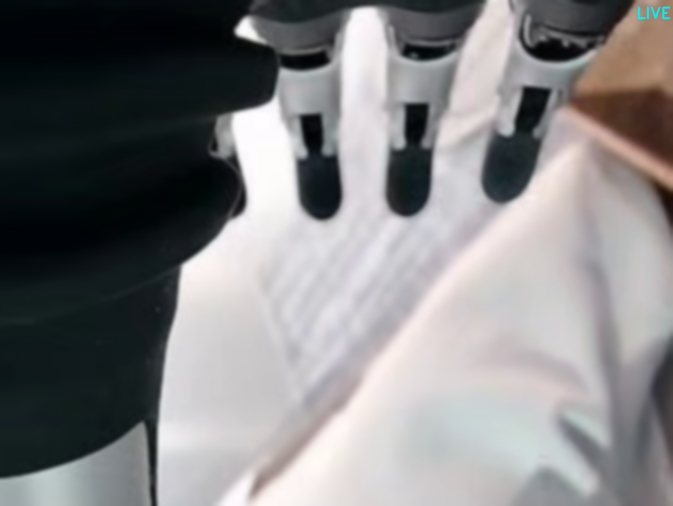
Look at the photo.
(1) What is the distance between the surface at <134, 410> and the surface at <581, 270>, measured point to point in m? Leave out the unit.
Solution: 0.46
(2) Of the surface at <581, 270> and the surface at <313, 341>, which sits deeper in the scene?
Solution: surface at <313, 341>
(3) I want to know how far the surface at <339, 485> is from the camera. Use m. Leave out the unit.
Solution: 0.44
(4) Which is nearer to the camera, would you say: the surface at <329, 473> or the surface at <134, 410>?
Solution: surface at <134, 410>
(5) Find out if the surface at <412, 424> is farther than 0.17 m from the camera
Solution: Yes.
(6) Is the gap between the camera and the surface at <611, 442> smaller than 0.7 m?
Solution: Yes.
